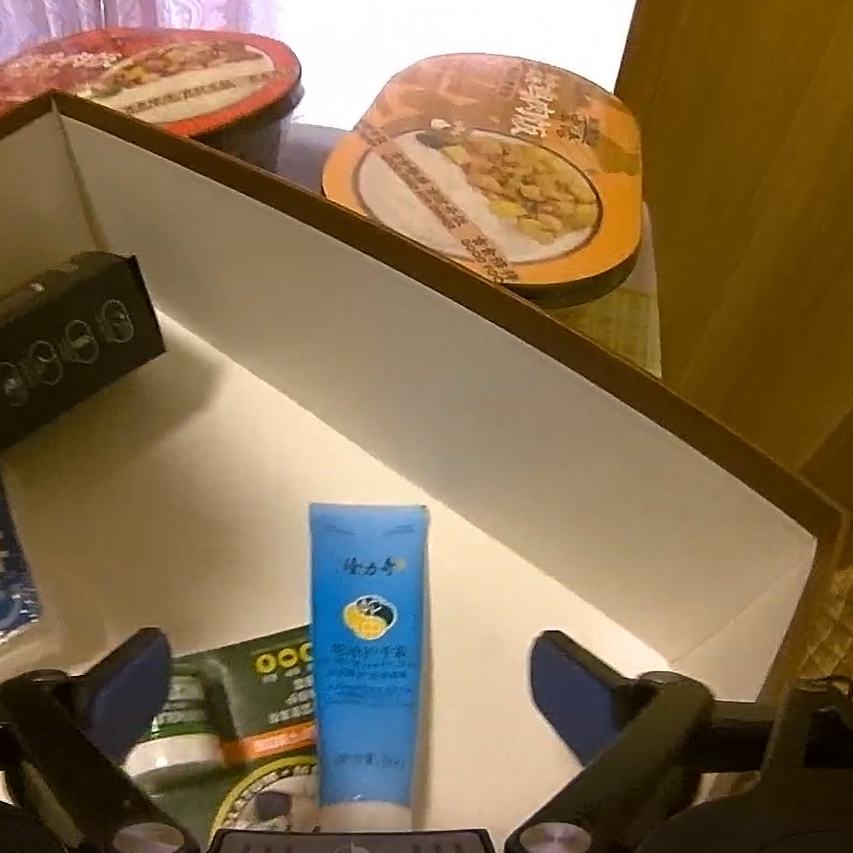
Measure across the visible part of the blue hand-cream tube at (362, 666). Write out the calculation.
True size ≈ 3.8 cm
Endpoints: (311, 666), (424, 666)
Apparent size = 424 - 311 = 113 px
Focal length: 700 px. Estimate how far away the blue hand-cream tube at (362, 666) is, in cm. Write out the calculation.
Depth = focal length × true size / apparent size = 700 × 3.8 / 113 = 23.5 cm
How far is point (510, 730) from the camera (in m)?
0.230
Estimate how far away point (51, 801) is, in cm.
6.4
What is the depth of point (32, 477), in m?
0.284
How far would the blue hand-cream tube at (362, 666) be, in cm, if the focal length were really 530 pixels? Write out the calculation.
Depth = focal length × true size / apparent size = 530 × 3.8 / 113 = 17.8 cm
